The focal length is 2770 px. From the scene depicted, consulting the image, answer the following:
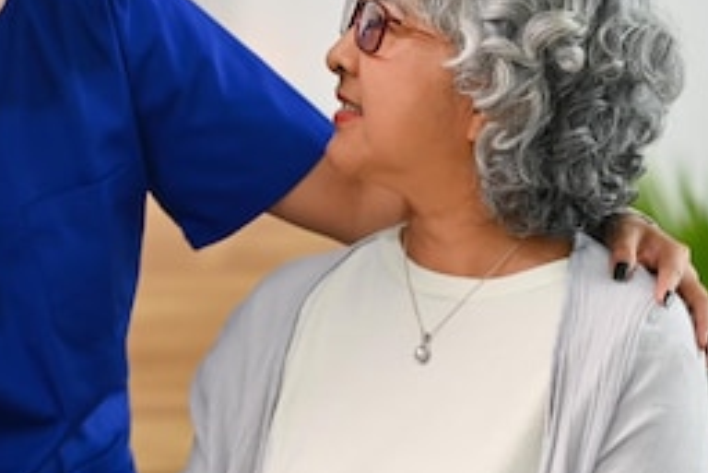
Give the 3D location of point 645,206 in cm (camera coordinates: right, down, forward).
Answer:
(49, -5, 466)

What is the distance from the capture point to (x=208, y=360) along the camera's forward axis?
2155 millimetres

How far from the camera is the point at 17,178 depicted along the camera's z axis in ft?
7.29

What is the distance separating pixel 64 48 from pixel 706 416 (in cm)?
62

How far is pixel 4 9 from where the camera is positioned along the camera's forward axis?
7.36 ft

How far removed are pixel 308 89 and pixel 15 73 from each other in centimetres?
276

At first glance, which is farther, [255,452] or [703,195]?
[703,195]

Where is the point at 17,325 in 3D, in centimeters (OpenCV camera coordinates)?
(-27, 7, 222)

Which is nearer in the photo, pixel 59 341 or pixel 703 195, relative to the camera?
pixel 59 341

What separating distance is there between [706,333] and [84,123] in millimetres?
539

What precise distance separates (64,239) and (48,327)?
73mm

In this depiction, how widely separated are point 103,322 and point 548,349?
0.44 metres

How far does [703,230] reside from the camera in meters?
4.66

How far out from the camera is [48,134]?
224cm

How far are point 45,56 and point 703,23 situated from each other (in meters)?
2.94

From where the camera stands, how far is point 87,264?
7.38ft

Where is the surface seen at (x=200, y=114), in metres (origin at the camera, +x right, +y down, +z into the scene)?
(-0.13, -0.10, 2.28)

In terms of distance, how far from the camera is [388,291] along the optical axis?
210 cm

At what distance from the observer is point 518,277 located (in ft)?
6.70

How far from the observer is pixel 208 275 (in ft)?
14.8
